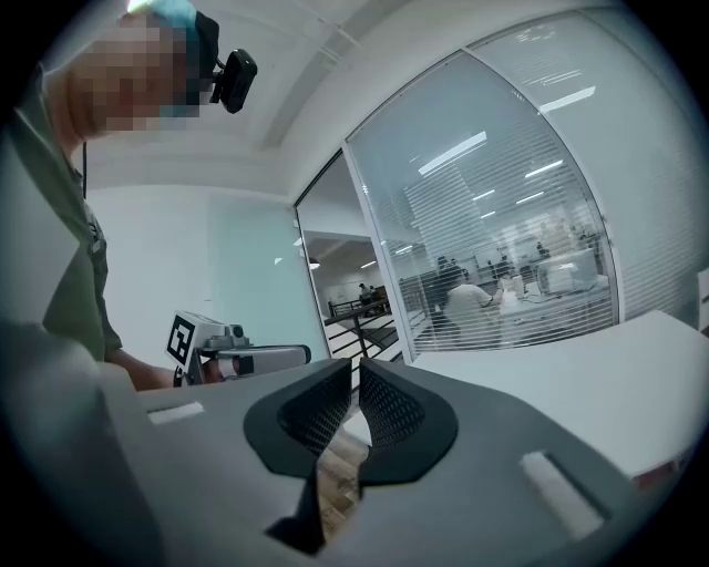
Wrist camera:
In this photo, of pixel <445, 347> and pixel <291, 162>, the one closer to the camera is pixel <445, 347>.
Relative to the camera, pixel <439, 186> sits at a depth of 0.709 m.
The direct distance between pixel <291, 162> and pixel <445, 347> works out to 2.179 m.
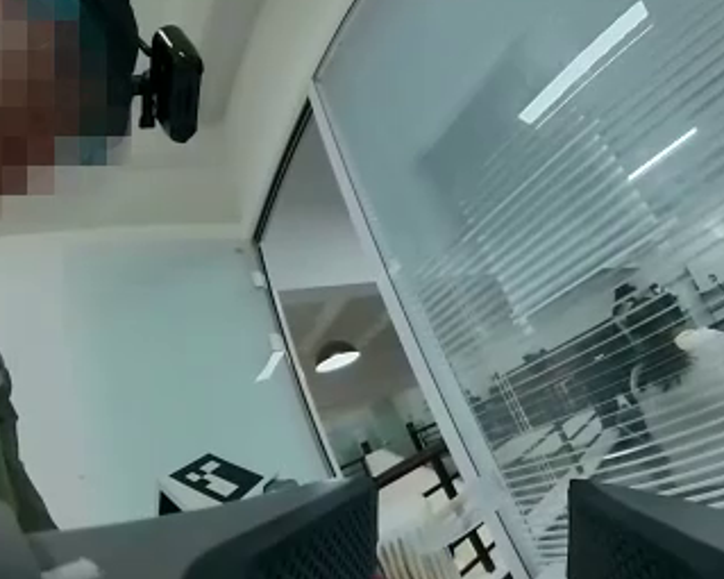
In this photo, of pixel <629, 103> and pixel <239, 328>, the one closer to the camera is pixel <629, 103>.
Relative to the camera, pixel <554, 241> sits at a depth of 0.498 m.
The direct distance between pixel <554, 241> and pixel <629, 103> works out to 0.249 m.
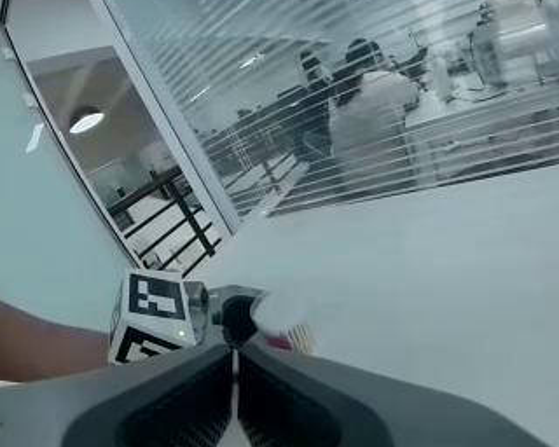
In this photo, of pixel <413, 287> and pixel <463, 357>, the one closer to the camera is pixel <463, 357>.
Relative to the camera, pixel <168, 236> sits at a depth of 2.006 m.
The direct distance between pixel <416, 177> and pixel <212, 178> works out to 0.513 m.
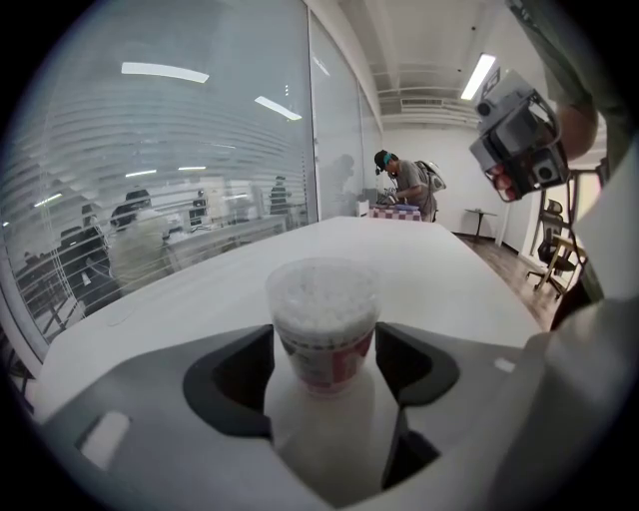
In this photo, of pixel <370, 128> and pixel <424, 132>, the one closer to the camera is pixel <370, 128>.
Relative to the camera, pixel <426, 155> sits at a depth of 2.595 m.
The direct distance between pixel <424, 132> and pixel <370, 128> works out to 2.082 m.
